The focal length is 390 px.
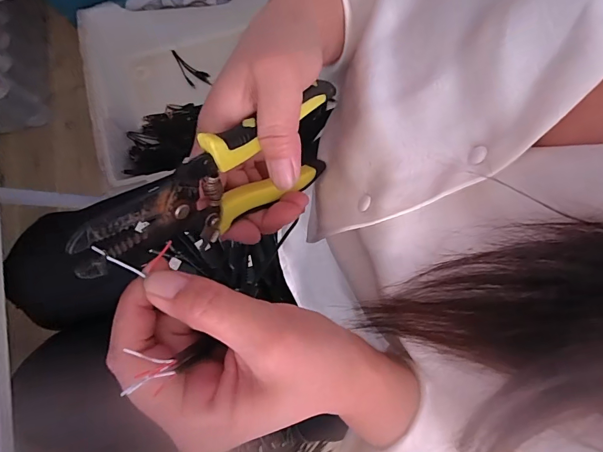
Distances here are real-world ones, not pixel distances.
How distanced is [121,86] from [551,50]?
38.27 inches

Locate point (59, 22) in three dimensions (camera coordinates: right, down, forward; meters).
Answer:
(-0.611, -0.515, 1.039)

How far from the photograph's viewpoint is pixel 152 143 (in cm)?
84.1

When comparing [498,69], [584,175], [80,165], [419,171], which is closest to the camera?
[584,175]

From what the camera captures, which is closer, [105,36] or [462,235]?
[462,235]

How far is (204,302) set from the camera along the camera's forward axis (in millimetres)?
159

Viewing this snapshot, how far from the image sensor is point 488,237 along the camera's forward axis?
0.187m

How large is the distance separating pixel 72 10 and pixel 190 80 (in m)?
0.260

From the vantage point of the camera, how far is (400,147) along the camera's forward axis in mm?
227

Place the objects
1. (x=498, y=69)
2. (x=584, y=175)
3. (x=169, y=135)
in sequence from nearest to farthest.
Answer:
(x=584, y=175)
(x=498, y=69)
(x=169, y=135)

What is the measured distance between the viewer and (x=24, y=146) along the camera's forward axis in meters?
0.947

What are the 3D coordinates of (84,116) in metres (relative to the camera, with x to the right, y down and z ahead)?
(-0.526, -0.266, 0.997)

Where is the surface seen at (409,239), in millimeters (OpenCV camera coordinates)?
(62, 8, 220)

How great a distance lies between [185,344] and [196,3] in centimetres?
87.3

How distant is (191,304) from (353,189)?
13.2cm

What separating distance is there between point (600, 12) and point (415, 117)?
9.6 cm

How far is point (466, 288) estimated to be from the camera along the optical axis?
194 mm

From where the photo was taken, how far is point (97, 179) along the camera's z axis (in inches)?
42.41

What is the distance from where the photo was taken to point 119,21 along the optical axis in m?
0.862

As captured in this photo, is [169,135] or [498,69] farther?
[169,135]

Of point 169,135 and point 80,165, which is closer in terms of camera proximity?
point 169,135

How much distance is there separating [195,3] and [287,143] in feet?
2.664

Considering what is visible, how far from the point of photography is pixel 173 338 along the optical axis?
0.175m
